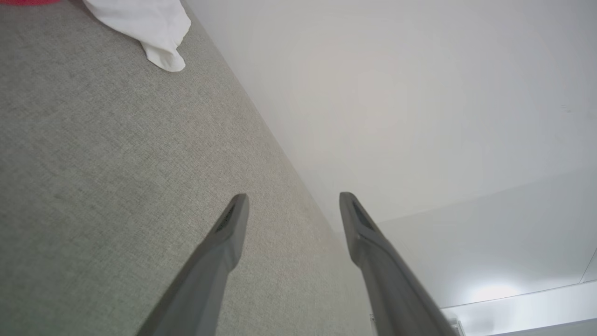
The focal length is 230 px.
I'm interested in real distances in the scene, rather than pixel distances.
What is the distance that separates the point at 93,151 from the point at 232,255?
0.125m

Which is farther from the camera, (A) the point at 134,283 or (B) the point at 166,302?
(A) the point at 134,283

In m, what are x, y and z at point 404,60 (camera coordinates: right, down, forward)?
(0.226, -0.216, 0.486)

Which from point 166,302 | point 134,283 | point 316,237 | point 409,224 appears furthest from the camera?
point 409,224

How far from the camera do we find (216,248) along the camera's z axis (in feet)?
0.236

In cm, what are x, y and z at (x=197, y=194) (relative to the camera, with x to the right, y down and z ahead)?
(-8.6, 2.8, 19.5)

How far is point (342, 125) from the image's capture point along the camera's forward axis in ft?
1.960

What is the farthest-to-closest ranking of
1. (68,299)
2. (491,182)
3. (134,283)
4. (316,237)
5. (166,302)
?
(491,182)
(316,237)
(134,283)
(68,299)
(166,302)

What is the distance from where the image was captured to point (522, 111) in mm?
536

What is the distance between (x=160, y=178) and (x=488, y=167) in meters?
0.797

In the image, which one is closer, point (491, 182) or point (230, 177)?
point (230, 177)

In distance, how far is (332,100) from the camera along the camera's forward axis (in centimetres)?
55.8

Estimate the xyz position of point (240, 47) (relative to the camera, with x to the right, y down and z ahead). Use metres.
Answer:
(-0.125, -0.250, 0.498)

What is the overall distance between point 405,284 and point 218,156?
210 millimetres

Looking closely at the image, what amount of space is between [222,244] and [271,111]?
1.768ft

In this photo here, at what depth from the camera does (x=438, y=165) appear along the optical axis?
2.138 ft

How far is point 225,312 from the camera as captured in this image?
0.181m

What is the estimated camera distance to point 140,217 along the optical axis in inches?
5.86

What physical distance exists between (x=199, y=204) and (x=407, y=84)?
51.1 centimetres

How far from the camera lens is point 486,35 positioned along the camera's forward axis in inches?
17.40

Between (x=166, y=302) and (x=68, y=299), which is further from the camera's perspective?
(x=68, y=299)

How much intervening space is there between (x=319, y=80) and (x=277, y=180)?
0.986 ft

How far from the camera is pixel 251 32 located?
0.478m
